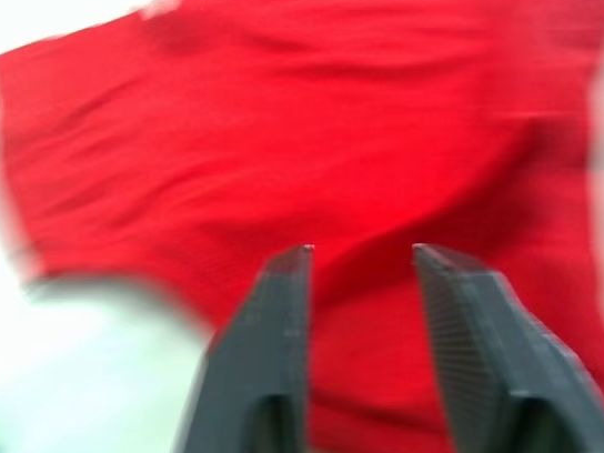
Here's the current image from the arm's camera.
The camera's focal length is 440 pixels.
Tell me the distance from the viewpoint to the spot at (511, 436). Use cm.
6.0

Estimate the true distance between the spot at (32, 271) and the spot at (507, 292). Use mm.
200

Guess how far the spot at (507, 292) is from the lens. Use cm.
6.9

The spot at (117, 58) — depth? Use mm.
255

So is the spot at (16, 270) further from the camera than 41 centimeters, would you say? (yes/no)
No.

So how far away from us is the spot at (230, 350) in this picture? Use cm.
6.4

